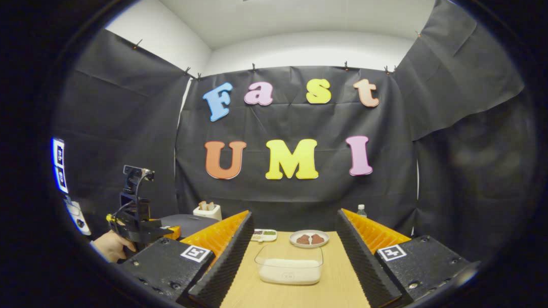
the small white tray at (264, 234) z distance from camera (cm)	79.8
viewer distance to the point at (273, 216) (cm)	102.7
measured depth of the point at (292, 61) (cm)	132.7
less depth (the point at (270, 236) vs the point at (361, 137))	point at (270, 236)
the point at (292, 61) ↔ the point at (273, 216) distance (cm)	152.5
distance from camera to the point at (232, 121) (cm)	115.5
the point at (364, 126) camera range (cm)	104.8
